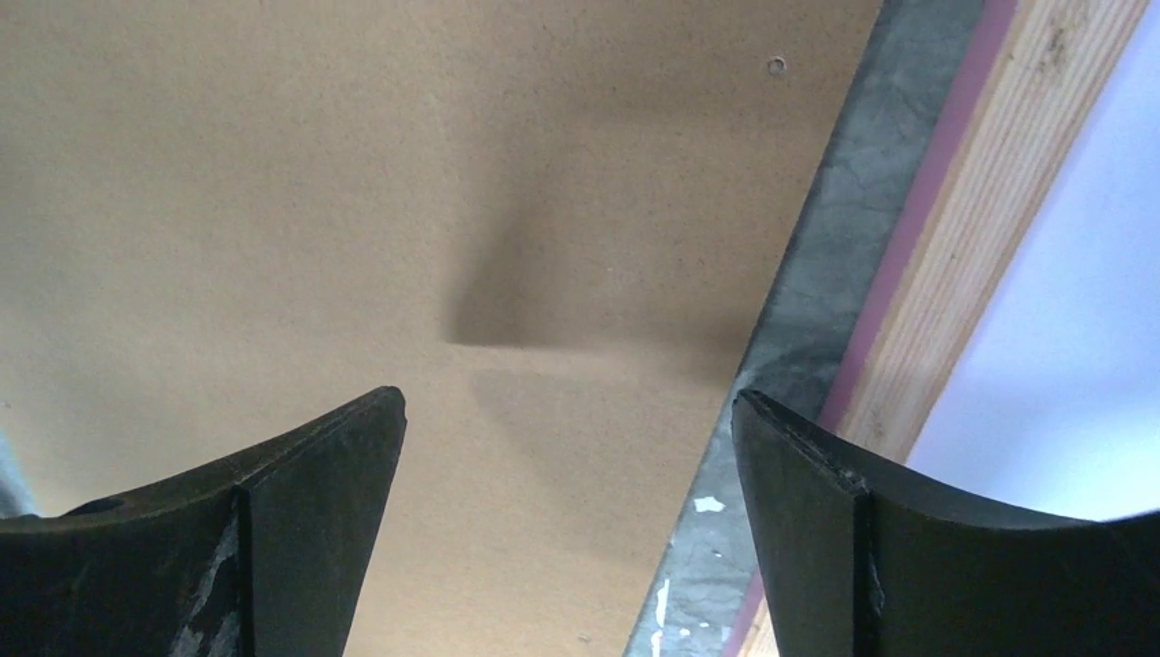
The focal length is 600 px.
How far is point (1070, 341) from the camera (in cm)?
12.1
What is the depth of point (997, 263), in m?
0.117
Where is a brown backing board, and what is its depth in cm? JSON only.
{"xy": [1069, 34], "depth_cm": 9.7}
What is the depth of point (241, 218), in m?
0.175
